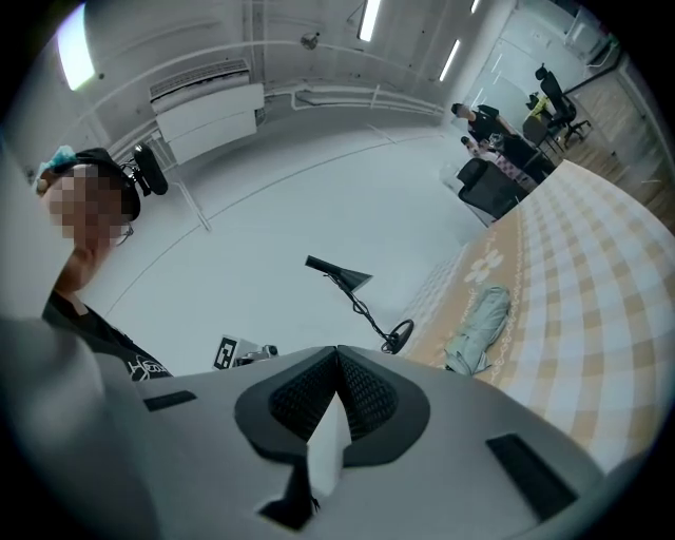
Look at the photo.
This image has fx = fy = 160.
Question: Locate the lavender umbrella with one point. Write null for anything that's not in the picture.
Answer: null

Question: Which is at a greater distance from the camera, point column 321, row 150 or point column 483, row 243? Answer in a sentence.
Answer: Point column 321, row 150 is deeper.

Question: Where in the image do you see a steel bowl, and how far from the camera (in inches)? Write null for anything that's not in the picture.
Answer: null

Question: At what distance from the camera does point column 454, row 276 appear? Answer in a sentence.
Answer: The camera is 25.7 in from point column 454, row 276.

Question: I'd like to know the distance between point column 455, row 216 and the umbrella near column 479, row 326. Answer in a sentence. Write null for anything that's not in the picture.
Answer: My estimate is 69.6 in.

